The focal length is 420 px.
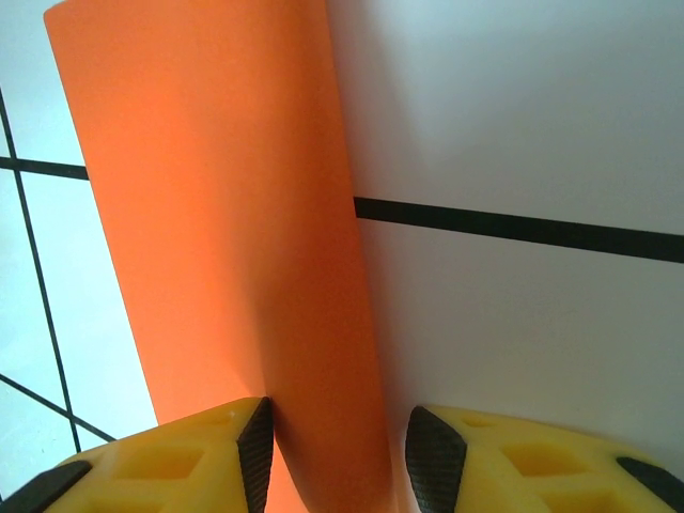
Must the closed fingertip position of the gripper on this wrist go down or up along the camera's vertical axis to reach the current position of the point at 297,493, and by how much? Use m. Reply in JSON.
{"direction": "down", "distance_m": 0.019}

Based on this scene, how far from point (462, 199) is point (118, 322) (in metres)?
0.103

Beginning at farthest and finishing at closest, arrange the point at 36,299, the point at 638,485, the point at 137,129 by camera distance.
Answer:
1. the point at 36,299
2. the point at 137,129
3. the point at 638,485

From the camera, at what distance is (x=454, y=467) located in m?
0.071

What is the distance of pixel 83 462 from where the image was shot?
2.55 inches

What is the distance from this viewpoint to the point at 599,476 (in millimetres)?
59

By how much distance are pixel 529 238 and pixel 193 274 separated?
7.0 cm

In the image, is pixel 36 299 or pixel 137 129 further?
pixel 36 299

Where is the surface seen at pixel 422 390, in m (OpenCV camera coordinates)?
(0.015, 0.024, 0.077)

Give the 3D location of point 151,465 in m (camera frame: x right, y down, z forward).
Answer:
(-0.032, 0.034, 0.070)

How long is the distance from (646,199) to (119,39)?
9.5cm

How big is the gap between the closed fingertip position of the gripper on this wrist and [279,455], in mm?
21

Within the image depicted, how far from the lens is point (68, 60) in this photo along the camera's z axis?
94mm

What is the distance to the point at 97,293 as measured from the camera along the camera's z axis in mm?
121

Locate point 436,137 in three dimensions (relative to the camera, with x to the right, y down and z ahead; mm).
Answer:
(14, -18, 62)

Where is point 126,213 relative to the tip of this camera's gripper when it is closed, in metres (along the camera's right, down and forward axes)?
(-0.054, -0.046, 0.009)

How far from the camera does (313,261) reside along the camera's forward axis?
72mm

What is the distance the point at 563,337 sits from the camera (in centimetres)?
6.2

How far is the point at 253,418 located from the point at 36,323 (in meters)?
0.112

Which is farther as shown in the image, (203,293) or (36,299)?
(36,299)

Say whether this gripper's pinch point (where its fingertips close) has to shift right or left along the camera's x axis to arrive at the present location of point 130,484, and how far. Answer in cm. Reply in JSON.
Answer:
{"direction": "left", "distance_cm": 3.2}

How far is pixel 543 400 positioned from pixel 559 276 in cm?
2.1

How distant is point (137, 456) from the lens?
0.067 meters

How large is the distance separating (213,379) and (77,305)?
0.189 ft

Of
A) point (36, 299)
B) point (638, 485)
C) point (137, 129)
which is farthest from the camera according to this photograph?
point (36, 299)

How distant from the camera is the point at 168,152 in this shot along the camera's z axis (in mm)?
85

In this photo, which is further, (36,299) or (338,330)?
(36,299)
